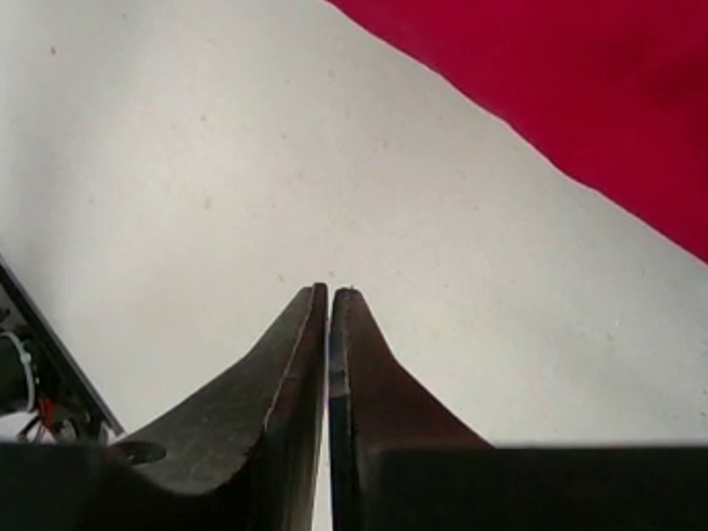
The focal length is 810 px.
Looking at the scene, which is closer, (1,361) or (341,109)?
(341,109)

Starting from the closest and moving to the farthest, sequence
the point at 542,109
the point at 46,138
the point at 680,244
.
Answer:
the point at 680,244
the point at 542,109
the point at 46,138

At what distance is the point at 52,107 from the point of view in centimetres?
54.8

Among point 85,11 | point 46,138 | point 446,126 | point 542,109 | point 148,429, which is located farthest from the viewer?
point 46,138

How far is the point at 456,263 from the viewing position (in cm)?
30.0

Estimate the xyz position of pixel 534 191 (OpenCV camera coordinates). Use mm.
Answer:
(60, -25, 268)

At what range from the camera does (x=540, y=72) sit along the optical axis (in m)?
0.24

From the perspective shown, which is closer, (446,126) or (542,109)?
(542,109)

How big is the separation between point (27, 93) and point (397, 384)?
55.7 cm

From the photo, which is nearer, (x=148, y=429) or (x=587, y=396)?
(x=148, y=429)

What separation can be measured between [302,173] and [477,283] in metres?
0.10

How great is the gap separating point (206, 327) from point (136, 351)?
0.09 meters

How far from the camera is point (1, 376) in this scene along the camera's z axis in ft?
2.00

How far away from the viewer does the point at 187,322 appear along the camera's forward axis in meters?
0.46

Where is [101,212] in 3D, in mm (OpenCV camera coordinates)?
(-163, -35, 518)

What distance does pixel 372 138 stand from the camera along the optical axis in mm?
320

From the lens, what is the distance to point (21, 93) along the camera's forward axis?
585 millimetres

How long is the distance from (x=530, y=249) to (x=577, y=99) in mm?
58

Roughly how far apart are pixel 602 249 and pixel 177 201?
10.30 inches

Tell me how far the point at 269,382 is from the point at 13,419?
0.67m

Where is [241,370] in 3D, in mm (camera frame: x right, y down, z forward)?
(-14, 13, 101)

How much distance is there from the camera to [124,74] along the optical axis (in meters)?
0.46

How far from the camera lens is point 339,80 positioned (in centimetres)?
32.9
